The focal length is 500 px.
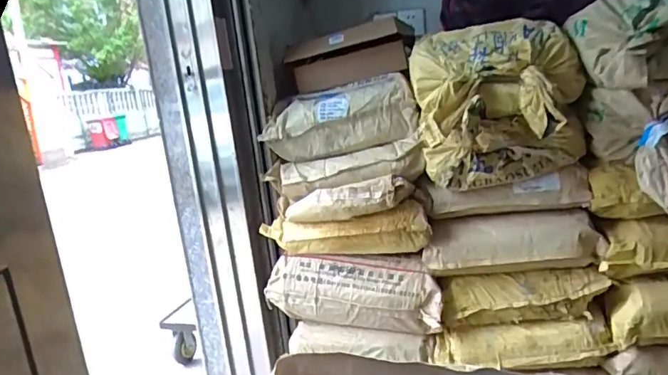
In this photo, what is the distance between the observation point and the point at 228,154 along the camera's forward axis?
4.302 feet

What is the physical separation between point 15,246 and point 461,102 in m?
0.868

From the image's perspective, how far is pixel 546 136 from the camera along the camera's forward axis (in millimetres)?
1079

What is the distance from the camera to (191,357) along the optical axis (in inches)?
77.52

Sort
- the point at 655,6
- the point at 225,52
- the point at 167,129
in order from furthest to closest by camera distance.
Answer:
the point at 167,129, the point at 225,52, the point at 655,6

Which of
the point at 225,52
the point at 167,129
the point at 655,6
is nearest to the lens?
the point at 655,6

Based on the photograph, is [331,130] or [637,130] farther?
[331,130]

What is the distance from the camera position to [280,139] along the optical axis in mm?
1286

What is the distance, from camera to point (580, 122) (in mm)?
1122

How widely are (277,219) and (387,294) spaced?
1.128ft

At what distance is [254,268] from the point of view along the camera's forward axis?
1374 mm

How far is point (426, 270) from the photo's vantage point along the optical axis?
126.0cm

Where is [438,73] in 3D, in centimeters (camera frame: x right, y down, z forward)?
(23.9, -26.1, 115.1)

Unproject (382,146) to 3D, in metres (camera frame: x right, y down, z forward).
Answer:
(0.120, -0.103, 1.256)

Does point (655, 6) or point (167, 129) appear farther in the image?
point (167, 129)

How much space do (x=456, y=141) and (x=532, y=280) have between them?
402mm

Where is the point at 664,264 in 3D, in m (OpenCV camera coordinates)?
(0.725, 0.169, 1.102)

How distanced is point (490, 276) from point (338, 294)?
38.3cm

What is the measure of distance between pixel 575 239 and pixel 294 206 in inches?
26.31

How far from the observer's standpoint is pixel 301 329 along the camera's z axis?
141.1 cm

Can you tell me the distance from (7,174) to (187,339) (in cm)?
133.5

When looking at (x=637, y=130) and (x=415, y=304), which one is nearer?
(x=637, y=130)

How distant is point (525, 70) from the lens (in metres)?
1.079
